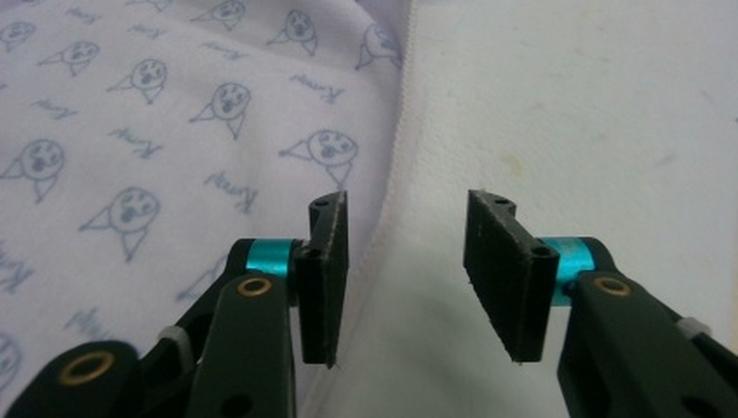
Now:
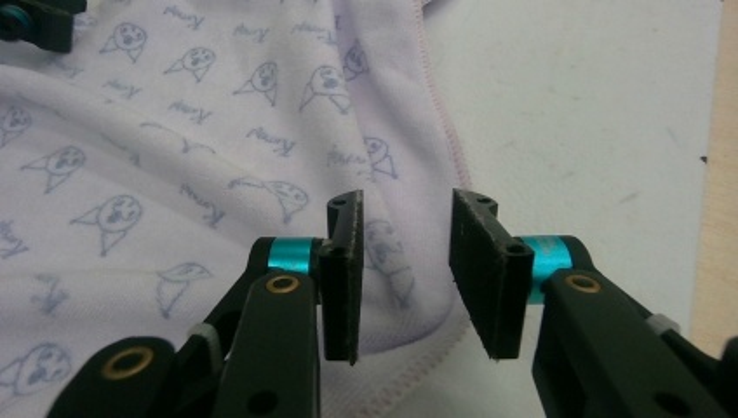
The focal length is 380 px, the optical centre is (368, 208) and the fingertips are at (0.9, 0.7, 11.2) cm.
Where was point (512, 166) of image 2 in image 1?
[541, 128]
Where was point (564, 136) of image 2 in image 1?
[595, 99]
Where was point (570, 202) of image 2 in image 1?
[603, 165]
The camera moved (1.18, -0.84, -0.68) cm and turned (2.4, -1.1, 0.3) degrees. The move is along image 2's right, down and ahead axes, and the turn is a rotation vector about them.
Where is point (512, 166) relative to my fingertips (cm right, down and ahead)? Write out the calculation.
In image 1: (541, 128)
Lens distortion: small
With the camera's turn undone = (541, 128) rotated by (-2.4, 1.1, -0.3) degrees = (548, 143)
Disparity in x = 548 - 512 = 36 px
Pixels from centre = 548 - 368 = 180 px
Depth = (focal length * move right - pixels from centre * move ahead) / disparity = (380 * 1.18 - 180 * (-0.68)) / 36 = (448.4 - (-122.4)) / 36 = 570.8 / 36 = 15.9 cm
Right of the camera = (x - centre x) * depth / focal length = (512 - 368) * 15.9 / 380 = 6.0 cm
Down from the camera = (y - centre y) * depth / focal length = (166 - 208) * 15.9 / 380 = -1.8 cm
From the fingertips = (right, down, depth) - fingertips = (6.0, -1.8, 15.9) - (0.9, 0.7, 11.2) = (5.1, -2.5, 4.7) cm
Is that point where the fingertips would close? no
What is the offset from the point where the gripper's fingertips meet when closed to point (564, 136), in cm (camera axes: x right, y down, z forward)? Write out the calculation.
In image 1: (595, 99)
Lens distortion: small
With the camera's turn undone = (595, 99) rotated by (-2.4, 1.1, -0.3) degrees = (602, 114)
Disparity in x = 602 - 564 = 38 px
Pixels from centre = 602 - 368 = 234 px
Depth = (focal length * move right - pixels from centre * move ahead) / disparity = (380 * 1.18 - 234 * (-0.68)) / 38 = (448.4 - (-159.12)) / 38 = 607.52 / 38 = 16.0 cm
Right of the camera = (x - centre x) * depth / focal length = (564 - 368) * 16.0 / 380 = 8.3 cm
Down from the camera = (y - centre y) * depth / focal length = (136 - 208) * 16.0 / 380 = -3.0 cm
From the fingertips = (right, down, depth) - fingertips = (8.3, -3.0, 16.0) - (0.9, 0.7, 11.2) = (7.4, -3.7, 4.8) cm
Is that point where the fingertips would close? no
